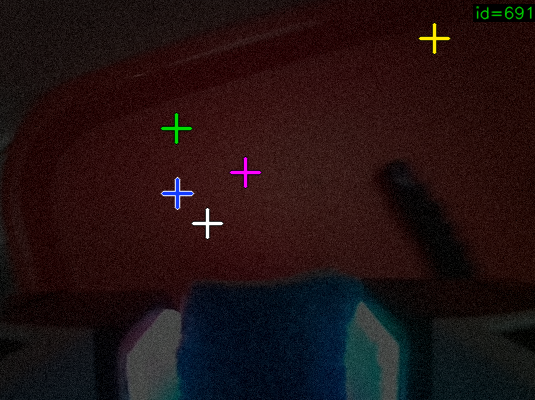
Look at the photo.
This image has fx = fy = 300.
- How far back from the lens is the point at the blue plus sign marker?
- 16.2 cm.
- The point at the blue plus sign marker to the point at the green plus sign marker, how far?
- 3.7 cm.
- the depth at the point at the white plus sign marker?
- 16.3 cm.
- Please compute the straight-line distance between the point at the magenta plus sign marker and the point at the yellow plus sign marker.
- 14.0 cm.
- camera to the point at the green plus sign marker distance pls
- 16.4 cm.
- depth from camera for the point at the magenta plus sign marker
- 16.5 cm.
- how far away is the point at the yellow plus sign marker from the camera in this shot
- 17.6 cm.
